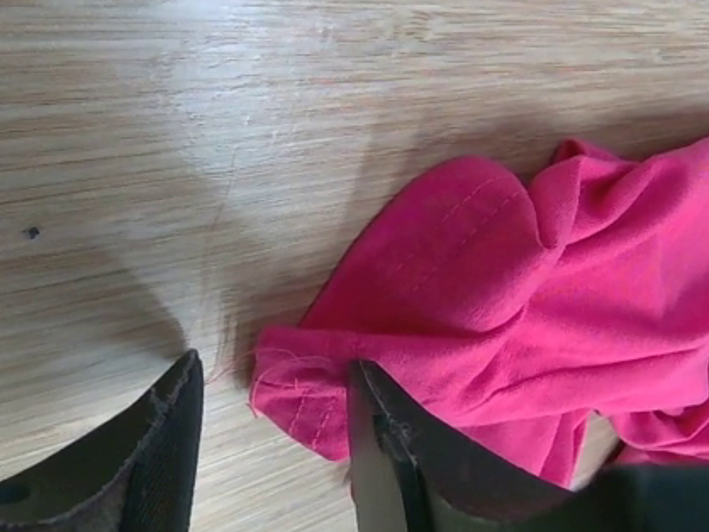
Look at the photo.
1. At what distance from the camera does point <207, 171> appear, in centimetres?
About 12 cm from the camera.
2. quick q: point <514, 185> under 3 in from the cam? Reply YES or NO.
NO
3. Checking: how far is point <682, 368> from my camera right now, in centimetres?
23 cm.
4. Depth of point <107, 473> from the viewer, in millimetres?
Close to 78 mm.
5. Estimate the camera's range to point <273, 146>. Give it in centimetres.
I'd say 13 cm.
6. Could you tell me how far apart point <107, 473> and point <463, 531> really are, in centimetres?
I'd say 5 cm.
